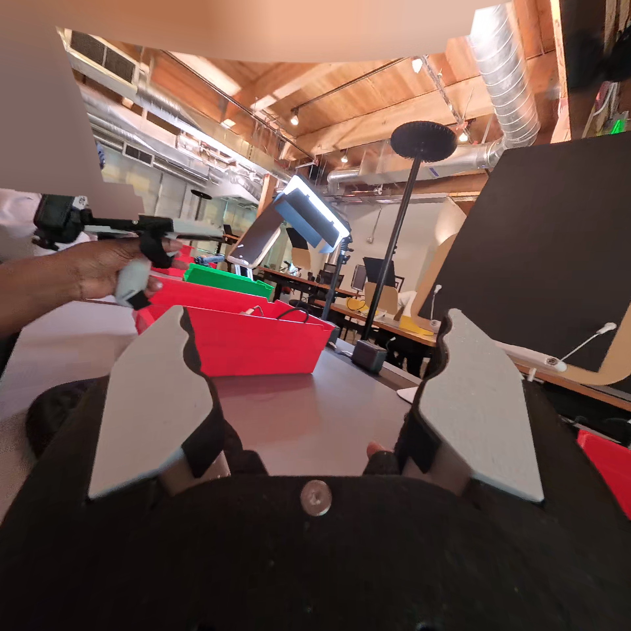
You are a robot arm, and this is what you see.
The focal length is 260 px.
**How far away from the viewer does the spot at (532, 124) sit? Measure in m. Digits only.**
2.343

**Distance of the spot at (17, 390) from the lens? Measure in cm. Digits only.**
25.1

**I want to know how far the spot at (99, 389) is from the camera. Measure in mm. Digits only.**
76

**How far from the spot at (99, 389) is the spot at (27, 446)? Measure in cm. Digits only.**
21.1

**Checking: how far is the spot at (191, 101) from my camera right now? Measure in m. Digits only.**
4.224

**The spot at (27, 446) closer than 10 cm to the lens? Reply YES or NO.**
NO.

